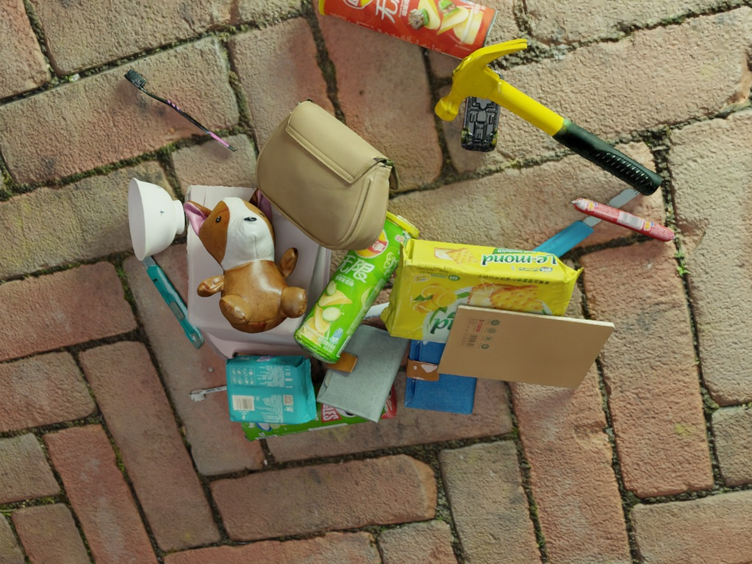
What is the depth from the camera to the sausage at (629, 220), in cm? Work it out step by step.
Edge pixels: (573, 201), (674, 237)
Actual size across the line of sight ≈ 14.1 cm
Size in pixels = √((674 − 573)² + (237 − 201)²) = 107 px
Focal length ≈ 720 px
Depth = focal length × actual size ÷ size in pixels = 720 × 14.1 ÷ 107 = 94.9 cm
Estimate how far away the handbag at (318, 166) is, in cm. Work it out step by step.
Edge pixels: (268, 137), (383, 226)
Actual size across the line of sight ≈ 19.1 cm
Size in pixels = √((383 − 268)² + (226 − 137)²) = 145 px
Depth = focal length × actual size ÷ size in pixels = 720 × 19.1 ÷ 145 = 94.8 cm
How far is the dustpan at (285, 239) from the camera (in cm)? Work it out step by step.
Edge pixels: (250, 188), (250, 353)
Actual size across the line of sight ≈ 24.9 cm
Size in pixels = 353 − 188 = 165 px
Depth = focal length × actual size ÷ size in pixels = 720 × 24.9 ÷ 165 = 108.7 cm
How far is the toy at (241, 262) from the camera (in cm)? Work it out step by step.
Edge pixels: (235, 197), (256, 333)
Actual size across the line of sight ≈ 18.3 cm
Size in pixels = √((256 − 235)² + (333 − 197)²) = 138 px
Depth = focal length × actual size ÷ size in pixels = 720 × 18.3 ÷ 138 = 95.5 cm
